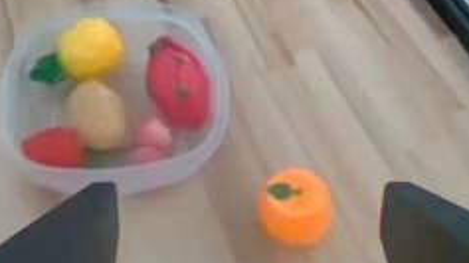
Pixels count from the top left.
**If the photo were rotated 90 degrees clockwise, would the orange toy fruit @ (297, 210) appear below or above the red toy fruit @ (179, 89)?
A: above
B: below**
B: below

**If the red toy fruit @ (179, 89) and the orange toy fruit @ (297, 210) swapped places, which one would move leftward in the picture, the orange toy fruit @ (297, 210) or the red toy fruit @ (179, 89)?
A: the red toy fruit
B: the orange toy fruit**
B: the orange toy fruit

